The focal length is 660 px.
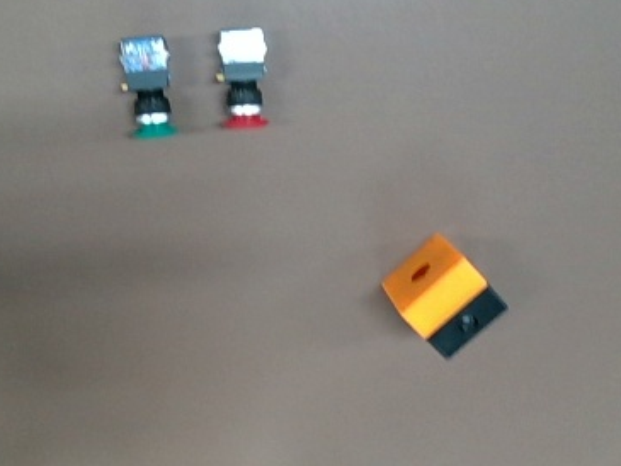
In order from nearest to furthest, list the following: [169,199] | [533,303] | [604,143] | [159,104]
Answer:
[159,104], [169,199], [604,143], [533,303]

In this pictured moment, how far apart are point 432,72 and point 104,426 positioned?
456mm

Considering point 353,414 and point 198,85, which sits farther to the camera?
point 353,414

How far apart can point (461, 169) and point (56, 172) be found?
35.7 centimetres

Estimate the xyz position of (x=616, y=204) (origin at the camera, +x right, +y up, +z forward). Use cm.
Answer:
(28.9, 2.6, 63.9)

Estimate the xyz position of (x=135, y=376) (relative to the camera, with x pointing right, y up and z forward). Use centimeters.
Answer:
(-17.1, -14.0, 62.4)

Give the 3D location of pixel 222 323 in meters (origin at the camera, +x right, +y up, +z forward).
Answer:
(-0.085, -0.087, 0.621)

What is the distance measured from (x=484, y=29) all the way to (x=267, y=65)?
0.185 meters

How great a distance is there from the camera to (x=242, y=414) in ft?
2.142

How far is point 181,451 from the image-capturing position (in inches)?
25.84

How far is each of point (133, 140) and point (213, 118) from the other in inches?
2.78

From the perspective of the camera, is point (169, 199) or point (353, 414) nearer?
point (169, 199)

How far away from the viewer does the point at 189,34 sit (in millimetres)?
543

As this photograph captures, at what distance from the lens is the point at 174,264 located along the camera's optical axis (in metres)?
0.598

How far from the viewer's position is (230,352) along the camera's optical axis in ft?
2.070

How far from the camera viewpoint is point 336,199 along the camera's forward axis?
0.600 meters

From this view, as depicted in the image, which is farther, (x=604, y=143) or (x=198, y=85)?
(x=604, y=143)

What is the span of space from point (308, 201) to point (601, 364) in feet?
1.182

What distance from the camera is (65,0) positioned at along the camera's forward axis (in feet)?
1.715

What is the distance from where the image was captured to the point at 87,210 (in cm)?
57.2

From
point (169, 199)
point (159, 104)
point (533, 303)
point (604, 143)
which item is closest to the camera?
point (159, 104)

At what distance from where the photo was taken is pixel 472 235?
628mm

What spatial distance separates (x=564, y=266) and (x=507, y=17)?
0.790 feet
